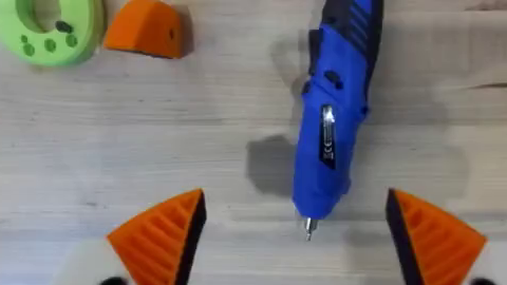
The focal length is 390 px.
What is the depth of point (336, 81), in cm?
29.1
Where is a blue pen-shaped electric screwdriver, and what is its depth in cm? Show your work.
Position in the image: (344, 42)
Endpoints: (303, 112), (361, 122)
Size in pixels = √((361 − 303)² + (122 − 112)²) = 59 px
Physical size ≈ 4.7 cm
Depth = focal length × physical size ÷ size in pixels = 390 × 4.7 ÷ 59 = 31.1 cm
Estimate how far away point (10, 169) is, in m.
0.365
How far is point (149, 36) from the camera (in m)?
0.265
